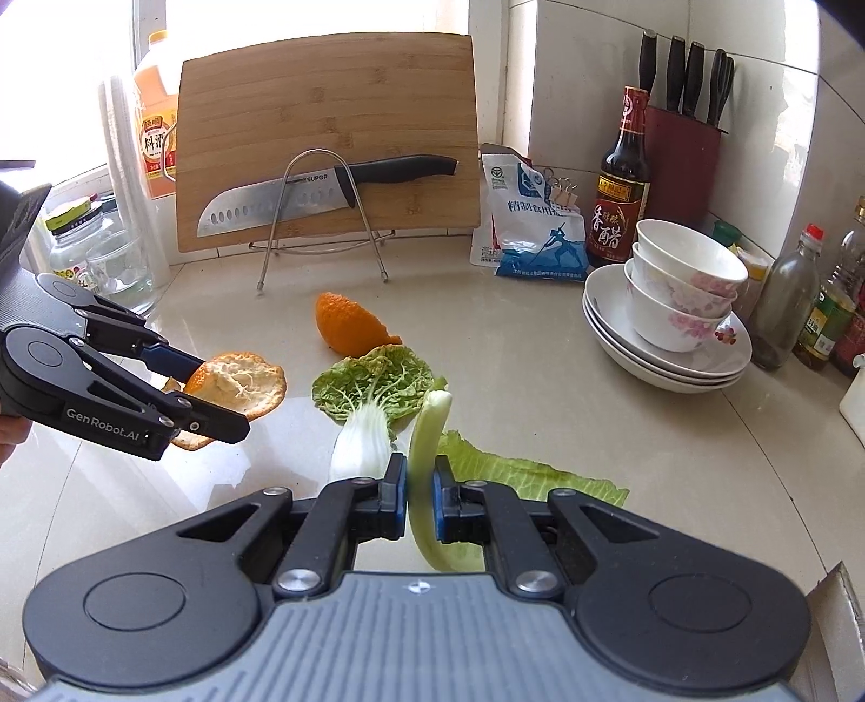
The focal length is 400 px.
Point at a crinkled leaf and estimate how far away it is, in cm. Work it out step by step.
Position in the image: (392, 378)
Endpoints: (318, 407), (430, 369)
Apparent span = sqrt((430 - 318)^2 + (407 - 369)^2) = 118 px
Actual span ≈ 9.3 cm
Depth = focal length * actual span / apparent span = 400 * 9.3 / 118 = 31.5 cm
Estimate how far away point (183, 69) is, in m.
0.317
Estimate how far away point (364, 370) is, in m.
0.309
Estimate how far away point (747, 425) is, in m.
0.278
